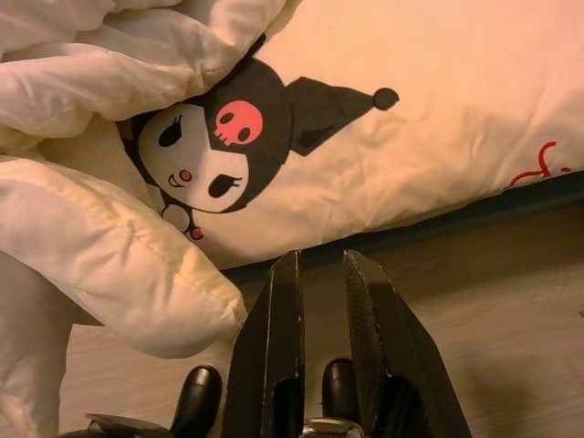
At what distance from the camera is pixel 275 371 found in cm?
6.8

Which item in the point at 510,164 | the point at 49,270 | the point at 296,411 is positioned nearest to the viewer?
the point at 296,411

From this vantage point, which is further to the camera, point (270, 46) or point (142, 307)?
point (270, 46)

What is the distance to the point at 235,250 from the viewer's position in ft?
1.034

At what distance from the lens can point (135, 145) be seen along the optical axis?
0.324m

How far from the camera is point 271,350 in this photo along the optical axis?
0.235 ft

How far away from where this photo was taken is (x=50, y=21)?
0.213m

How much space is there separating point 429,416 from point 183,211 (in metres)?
0.273

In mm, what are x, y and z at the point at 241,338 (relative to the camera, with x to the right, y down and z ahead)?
(-10, 25, 76)

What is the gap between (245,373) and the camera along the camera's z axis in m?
0.069

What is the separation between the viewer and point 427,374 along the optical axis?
68mm

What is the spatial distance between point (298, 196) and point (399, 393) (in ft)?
0.744

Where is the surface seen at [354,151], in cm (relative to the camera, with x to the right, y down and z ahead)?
(4.8, -4.9, 28.5)

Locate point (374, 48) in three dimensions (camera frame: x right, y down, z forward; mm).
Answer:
(68, -137, 304)

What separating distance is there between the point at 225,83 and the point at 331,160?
11.8 cm

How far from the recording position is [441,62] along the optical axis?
290 millimetres

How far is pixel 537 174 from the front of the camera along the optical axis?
289mm

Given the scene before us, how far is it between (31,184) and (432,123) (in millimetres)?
256

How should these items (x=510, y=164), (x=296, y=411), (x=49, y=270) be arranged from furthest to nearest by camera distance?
1. (x=510, y=164)
2. (x=49, y=270)
3. (x=296, y=411)

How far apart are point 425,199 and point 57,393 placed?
0.289 meters

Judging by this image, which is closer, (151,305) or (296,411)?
(296,411)

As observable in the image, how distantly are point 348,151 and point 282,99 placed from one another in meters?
0.072

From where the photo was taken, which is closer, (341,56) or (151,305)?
(151,305)
